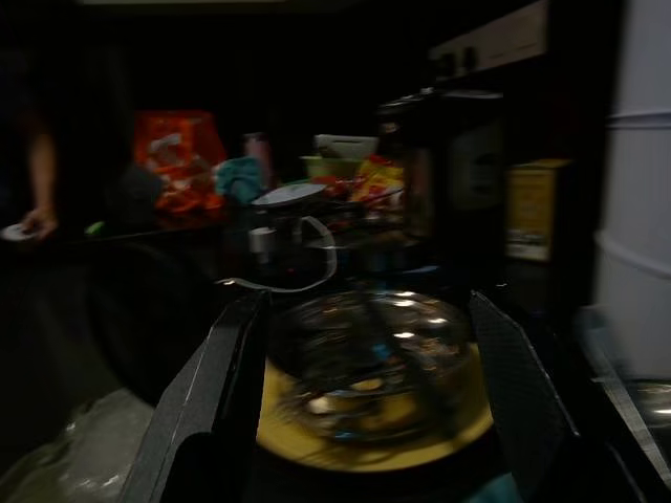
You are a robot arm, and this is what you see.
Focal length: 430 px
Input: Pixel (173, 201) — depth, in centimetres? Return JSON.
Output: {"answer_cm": 123}
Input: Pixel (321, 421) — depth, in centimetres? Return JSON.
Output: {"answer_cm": 29}
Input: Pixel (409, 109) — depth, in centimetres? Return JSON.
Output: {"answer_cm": 59}
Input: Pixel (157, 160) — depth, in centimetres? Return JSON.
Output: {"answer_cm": 122}
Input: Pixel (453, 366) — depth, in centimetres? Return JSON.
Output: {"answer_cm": 30}
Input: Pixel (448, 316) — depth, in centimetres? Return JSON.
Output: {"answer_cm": 37}
